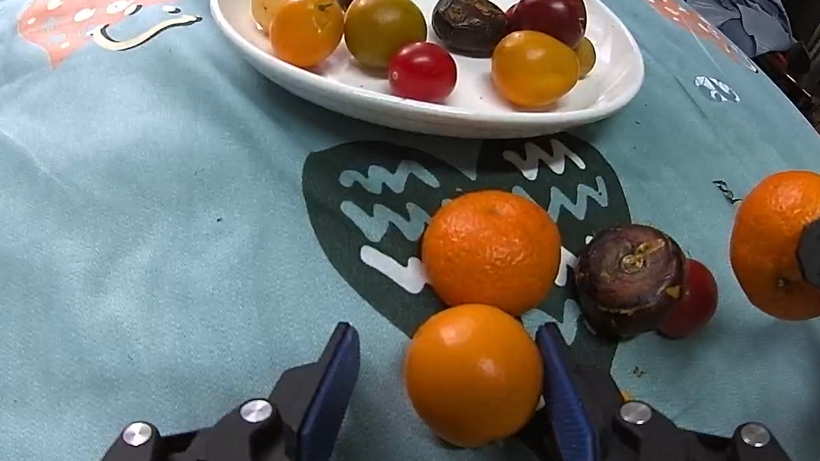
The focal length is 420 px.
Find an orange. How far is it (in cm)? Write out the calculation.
Position in the image: (471, 362)
Opposite edges: (408, 397), (538, 351)
Span in the image = sqrt((538 - 408)**2 + (397 - 351)**2) = 138 px
Real span ~ 3.5 cm
Distance = focal length * real span / span in the image = 420 * 3.5 / 138 = 10.7 cm
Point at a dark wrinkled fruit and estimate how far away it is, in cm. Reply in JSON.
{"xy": [631, 272], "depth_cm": 13.4}
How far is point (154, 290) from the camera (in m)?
0.116
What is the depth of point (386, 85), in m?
0.191
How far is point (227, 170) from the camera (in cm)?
15.1
